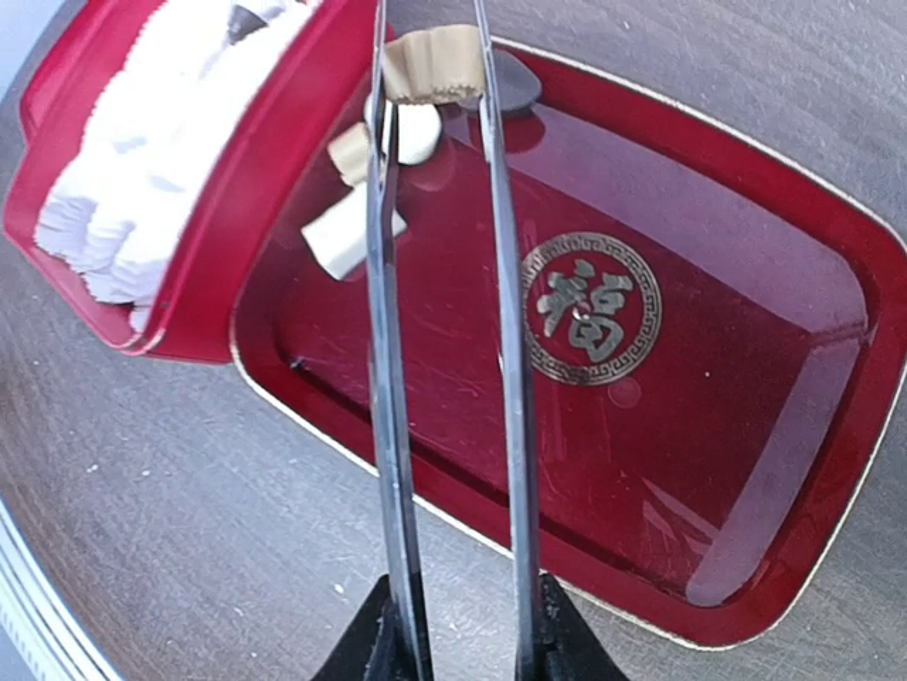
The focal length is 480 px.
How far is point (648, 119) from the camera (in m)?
0.159
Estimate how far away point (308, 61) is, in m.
0.153
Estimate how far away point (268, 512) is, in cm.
18.8
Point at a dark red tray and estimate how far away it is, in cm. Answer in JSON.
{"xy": [706, 443], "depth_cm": 15.2}
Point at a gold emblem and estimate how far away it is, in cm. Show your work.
Location: (590, 290)
Edges: (592, 233), (592, 385)
Size in the image = 385 − 233 = 152 px
Actual size ≈ 5.5 cm
Depth = focal length × actual size ÷ size in the image = 480 × 5.5 ÷ 152 = 17.4 cm
